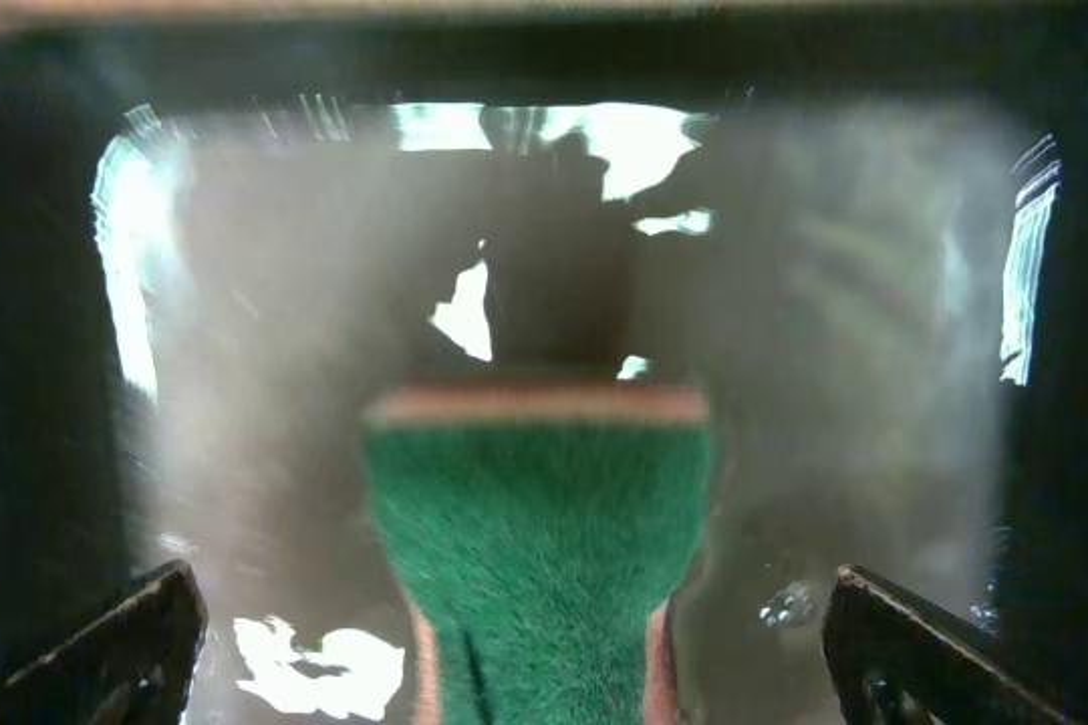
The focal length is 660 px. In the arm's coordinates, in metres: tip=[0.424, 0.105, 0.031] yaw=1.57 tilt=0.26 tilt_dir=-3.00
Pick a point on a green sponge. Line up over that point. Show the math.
Green sponge: at (540, 484)
Going straight down, the gripper lands at: (510, 575)
Error right in the image ≈ 0.005 m
Error up in the image ≈ 0.016 m
Image right, in the arm's axes = (cos(yaw), sin(yaw)) = (cos(1.57), sin(1.57)) = (0.001, 1.000)
Image up, in the arm's axes = (-sin(yaw), cos(yaw)) = (-1.000, 0.001)
Move = error right × image right + error up × image up = 0.005 × (0.001, 1.000) + 0.016 × (-1.000, 0.001) = (-0.016, 0.005) m
New position = tip + move = (0.424, 0.105) + (-0.016, 0.005) = (0.408, 0.110) m
Distance to move = √((-0.016)² + 0.005²) = 0.017 m
Lined up before the move (within 0.02 m)? 0.017 < 0.02, so yes
